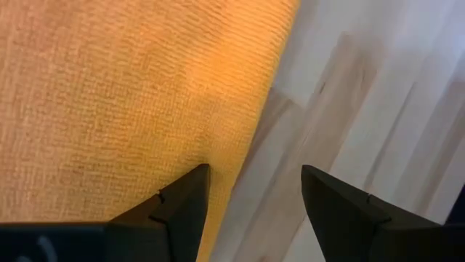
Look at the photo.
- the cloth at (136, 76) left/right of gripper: left
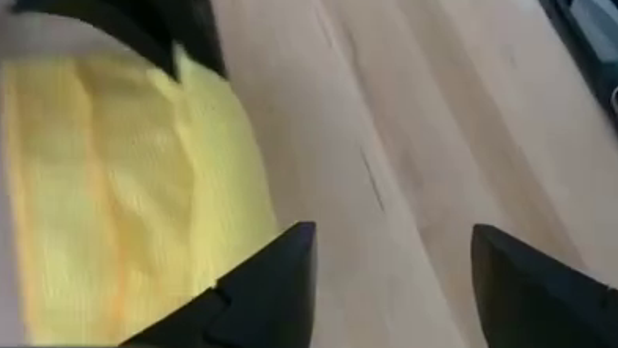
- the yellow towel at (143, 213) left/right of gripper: left
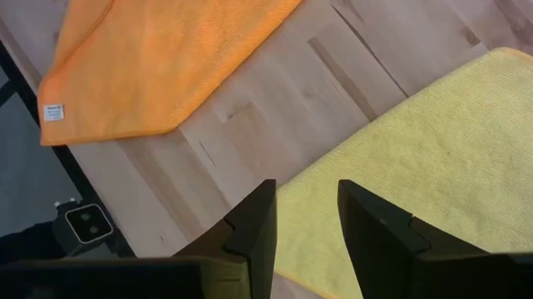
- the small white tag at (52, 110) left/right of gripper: left
